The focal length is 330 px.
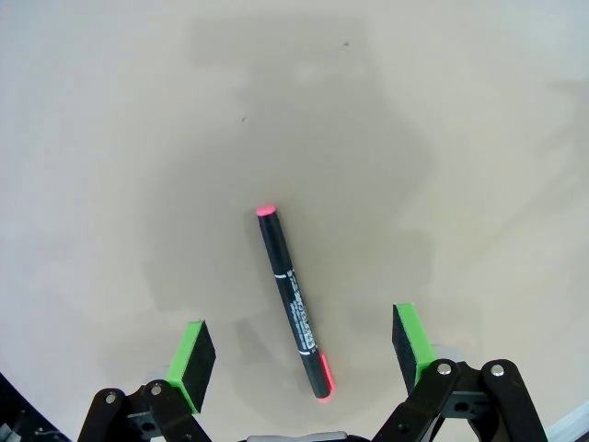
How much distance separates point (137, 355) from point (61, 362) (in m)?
0.086

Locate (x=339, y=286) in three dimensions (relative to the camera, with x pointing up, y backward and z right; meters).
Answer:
(-0.032, -0.178, 0.022)

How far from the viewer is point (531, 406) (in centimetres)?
6.9

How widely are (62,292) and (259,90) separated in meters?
0.180

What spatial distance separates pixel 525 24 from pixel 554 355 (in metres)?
0.254

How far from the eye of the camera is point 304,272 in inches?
6.87

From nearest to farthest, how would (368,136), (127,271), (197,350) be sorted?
(197,350), (368,136), (127,271)

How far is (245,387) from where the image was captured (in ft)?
0.684

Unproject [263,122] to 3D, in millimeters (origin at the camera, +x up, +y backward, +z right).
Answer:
(48, -146, -16)

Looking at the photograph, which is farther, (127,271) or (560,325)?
(560,325)

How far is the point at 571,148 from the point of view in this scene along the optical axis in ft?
0.483

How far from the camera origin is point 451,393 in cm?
8.6

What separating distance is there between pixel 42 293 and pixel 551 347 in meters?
0.392

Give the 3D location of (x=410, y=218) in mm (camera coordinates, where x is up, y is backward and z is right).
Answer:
(5, -164, 57)

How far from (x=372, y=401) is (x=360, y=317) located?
0.270ft

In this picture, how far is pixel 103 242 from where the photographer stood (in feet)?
0.552

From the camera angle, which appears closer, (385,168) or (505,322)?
(385,168)

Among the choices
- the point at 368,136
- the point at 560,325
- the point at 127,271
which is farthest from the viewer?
the point at 560,325

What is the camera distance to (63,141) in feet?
0.479

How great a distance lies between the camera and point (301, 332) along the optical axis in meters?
0.177

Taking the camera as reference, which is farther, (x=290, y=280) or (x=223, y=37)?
(x=290, y=280)

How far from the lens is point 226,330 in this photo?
18.9 cm

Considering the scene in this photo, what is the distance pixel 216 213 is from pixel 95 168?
0.072 meters
